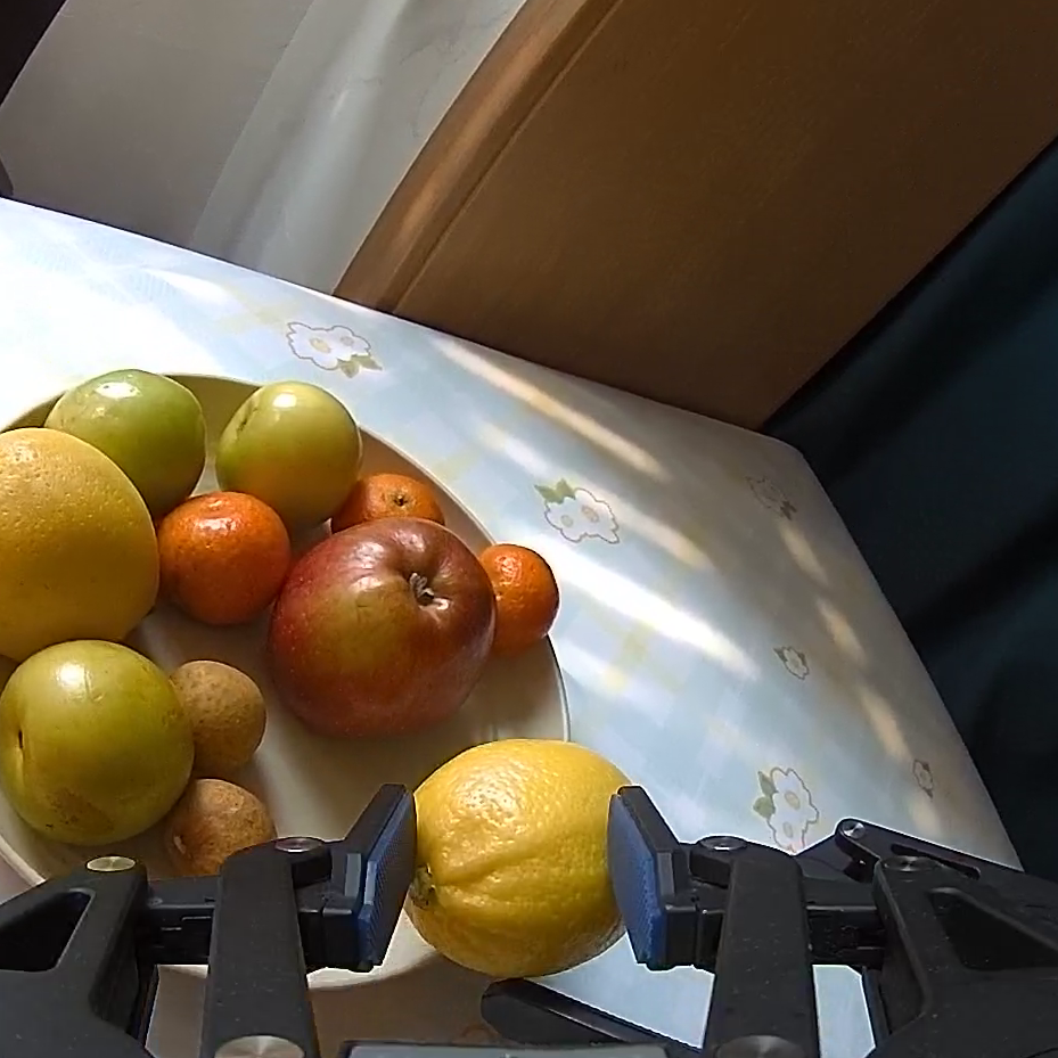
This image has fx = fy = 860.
Suppose you tipped the photo onto its side so its top edge faced right. Which of the large round brownish-red apple located at (383, 618) or the yellow lemon located at (509, 886) would sit nearer the right edge?
1. the yellow lemon
2. the large round brownish-red apple
-> 2
Treating the picture as a map oriented with north at the top, which is further south: the large round brownish-red apple located at (383, 618) or the yellow lemon located at (509, 886)?
1. the large round brownish-red apple
2. the yellow lemon
-> 2
